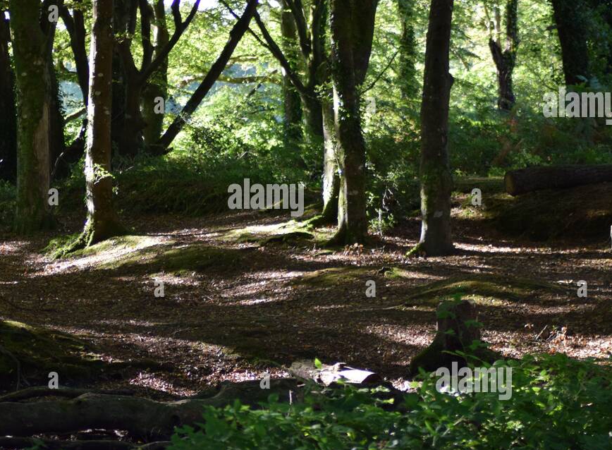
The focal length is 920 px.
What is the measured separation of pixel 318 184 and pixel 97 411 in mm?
13985

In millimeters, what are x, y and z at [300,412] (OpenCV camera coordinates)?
(-33, 1013, 4974)

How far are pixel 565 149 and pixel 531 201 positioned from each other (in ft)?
10.7

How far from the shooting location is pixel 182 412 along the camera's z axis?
21.2 feet

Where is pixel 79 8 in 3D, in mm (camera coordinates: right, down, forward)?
(-4865, -4654, 19585)

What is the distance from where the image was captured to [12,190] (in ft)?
78.2

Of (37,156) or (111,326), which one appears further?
(37,156)

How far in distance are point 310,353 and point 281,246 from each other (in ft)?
20.0

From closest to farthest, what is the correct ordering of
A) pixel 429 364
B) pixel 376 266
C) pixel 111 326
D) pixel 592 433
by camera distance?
1. pixel 592 433
2. pixel 429 364
3. pixel 111 326
4. pixel 376 266

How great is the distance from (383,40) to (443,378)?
93.8ft

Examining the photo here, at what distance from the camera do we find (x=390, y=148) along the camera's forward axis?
1749 cm

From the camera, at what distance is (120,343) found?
965 centimetres

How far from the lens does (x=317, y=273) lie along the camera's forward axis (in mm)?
13430

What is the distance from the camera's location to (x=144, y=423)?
6374 mm

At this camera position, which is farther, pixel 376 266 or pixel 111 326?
pixel 376 266

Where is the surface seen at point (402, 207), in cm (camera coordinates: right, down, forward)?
(176, -33, 1685)

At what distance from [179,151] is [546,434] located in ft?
69.0

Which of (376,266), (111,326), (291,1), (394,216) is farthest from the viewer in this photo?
(291,1)

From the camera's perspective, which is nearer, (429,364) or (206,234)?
(429,364)

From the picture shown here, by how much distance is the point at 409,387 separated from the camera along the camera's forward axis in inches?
315

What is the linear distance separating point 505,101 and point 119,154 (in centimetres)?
1230

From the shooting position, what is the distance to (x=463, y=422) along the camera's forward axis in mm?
5590

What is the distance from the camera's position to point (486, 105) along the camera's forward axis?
24044mm
